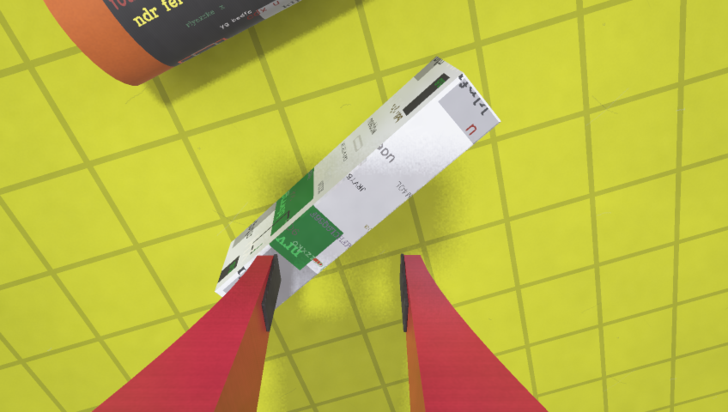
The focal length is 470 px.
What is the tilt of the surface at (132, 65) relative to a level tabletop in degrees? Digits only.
49
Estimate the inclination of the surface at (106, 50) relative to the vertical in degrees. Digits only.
62
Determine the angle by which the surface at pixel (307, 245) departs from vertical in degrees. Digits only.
90
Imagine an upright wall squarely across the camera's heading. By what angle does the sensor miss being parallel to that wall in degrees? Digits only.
64
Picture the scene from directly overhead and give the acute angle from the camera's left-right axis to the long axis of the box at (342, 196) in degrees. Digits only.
42
